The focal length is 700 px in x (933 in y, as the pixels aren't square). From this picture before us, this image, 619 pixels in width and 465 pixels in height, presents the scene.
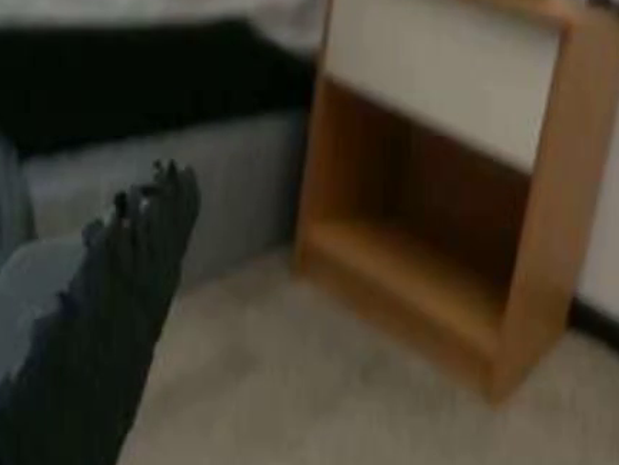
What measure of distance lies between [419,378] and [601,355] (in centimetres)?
36.6

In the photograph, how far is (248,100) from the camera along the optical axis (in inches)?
44.69

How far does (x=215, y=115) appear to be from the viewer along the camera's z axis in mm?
1087

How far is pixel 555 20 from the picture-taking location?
84.9 centimetres

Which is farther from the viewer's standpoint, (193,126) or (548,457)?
(193,126)

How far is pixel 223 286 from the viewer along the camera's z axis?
44.63 inches

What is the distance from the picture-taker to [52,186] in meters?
0.88

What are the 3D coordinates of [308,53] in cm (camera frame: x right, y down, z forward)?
(0.2, -22.3, 116.2)

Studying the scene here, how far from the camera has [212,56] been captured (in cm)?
104.5

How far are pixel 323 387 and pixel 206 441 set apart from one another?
0.18 meters

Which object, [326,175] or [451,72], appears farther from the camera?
[326,175]

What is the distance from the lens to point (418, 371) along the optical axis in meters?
1.04

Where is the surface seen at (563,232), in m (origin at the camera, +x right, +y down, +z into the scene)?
(0.405, 0.001, 1.058)

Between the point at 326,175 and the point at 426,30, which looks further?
the point at 326,175

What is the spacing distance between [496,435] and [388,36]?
45.6cm

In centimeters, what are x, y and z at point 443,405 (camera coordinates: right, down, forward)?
(19.3, 18.4, 97.7)

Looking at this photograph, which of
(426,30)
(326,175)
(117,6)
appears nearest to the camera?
(117,6)

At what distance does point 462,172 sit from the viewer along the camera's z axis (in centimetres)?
127.6

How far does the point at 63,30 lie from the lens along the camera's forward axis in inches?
33.58

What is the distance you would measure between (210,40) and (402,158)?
454 millimetres

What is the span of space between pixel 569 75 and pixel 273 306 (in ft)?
1.70

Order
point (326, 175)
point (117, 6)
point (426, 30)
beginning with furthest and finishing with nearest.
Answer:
point (326, 175), point (426, 30), point (117, 6)

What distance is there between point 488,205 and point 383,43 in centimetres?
35.9
